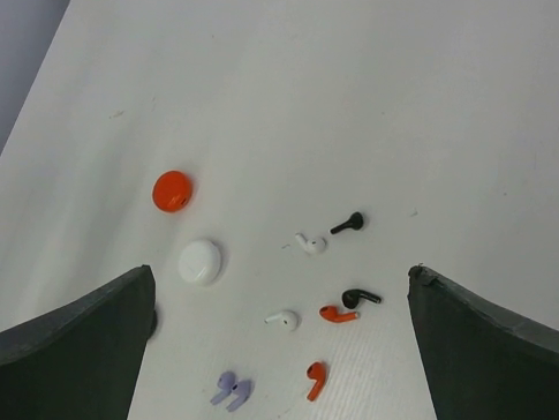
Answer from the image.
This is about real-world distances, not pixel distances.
Distance from pixel x=171, y=115 to pixel x=89, y=302? Tell me briefly. I get 19.7 inches.
Give the depth of pixel x=189, y=9 relative to the camera. Tell me briefly. Approximately 24.9 inches.
Camera distance of pixel x=92, y=255? Tell me briefly. I'd say 22.3 inches.
hey which is further back, pixel x=209, y=278 or pixel x=89, y=302
Tell me briefly. pixel x=209, y=278
From the camera's point of view, which is nearer: pixel x=107, y=203 or pixel x=151, y=284? Tell me briefly. Pixel x=151, y=284 is nearer.
Let me know the depth of pixel x=171, y=115. Tell me briefly. Its depth is about 22.8 inches.
Q: distance between pixel x=189, y=9 and pixel x=92, y=255? Tell me briefly. 14.1 inches
